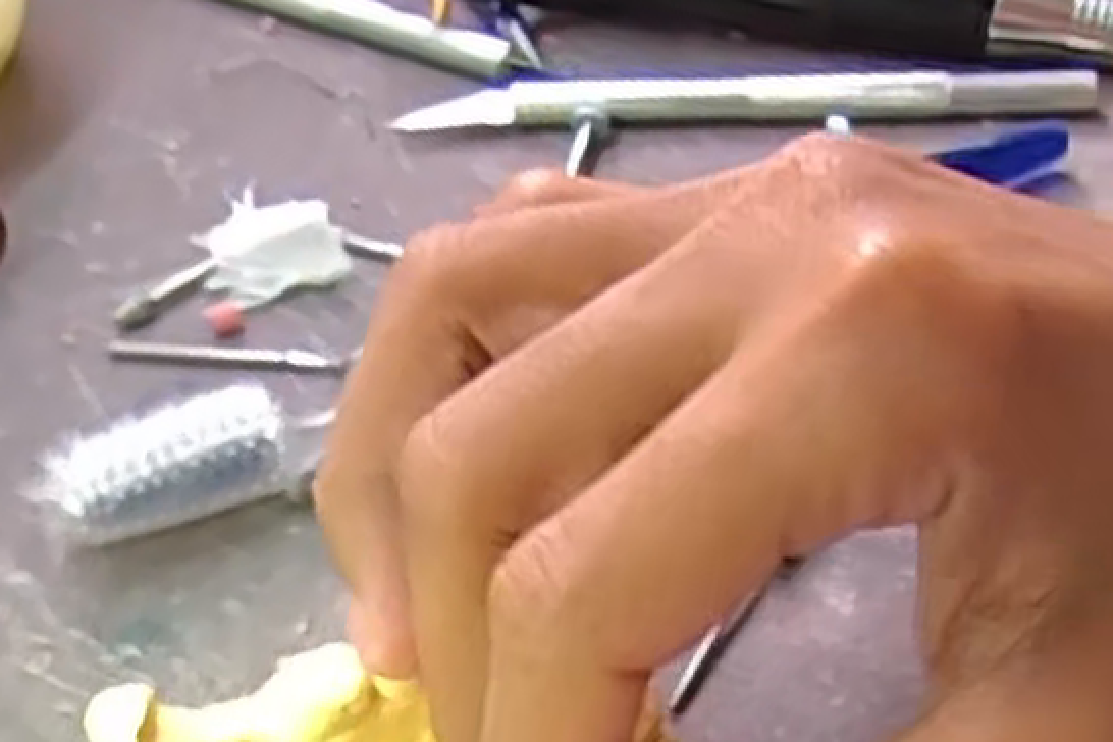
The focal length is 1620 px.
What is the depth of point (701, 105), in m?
0.32
